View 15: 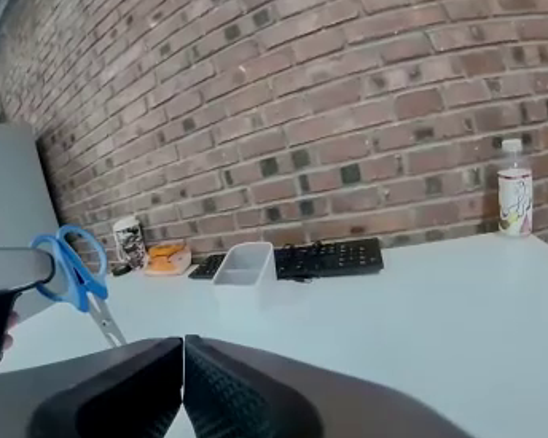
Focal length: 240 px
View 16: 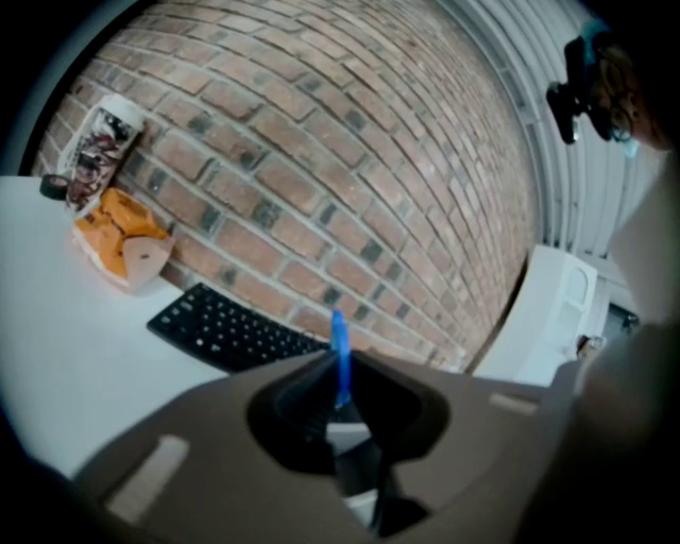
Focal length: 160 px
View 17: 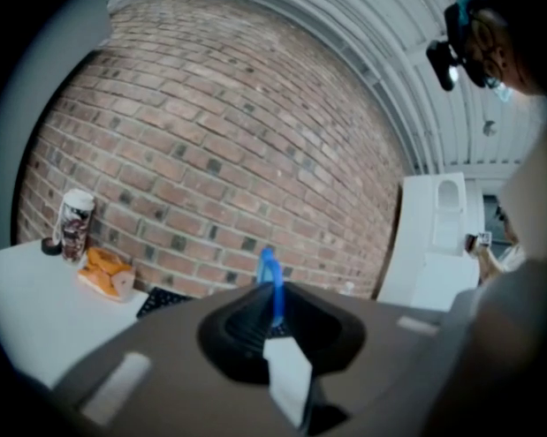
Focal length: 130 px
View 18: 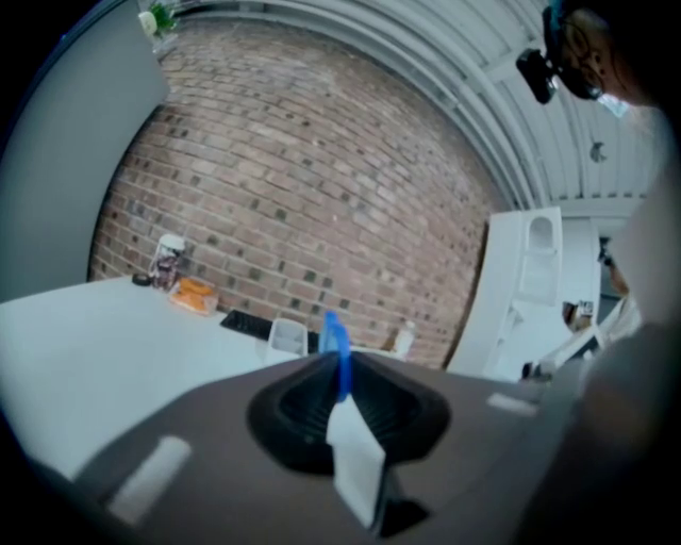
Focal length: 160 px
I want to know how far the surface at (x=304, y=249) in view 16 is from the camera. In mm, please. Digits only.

257

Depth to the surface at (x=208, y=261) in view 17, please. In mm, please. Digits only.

348

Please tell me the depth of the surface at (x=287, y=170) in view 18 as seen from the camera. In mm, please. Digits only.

527

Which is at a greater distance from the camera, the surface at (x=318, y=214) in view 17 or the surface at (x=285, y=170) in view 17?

surface at (x=318, y=214) in view 17

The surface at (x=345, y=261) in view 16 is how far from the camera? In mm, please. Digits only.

290

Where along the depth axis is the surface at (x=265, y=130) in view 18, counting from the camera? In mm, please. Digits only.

472

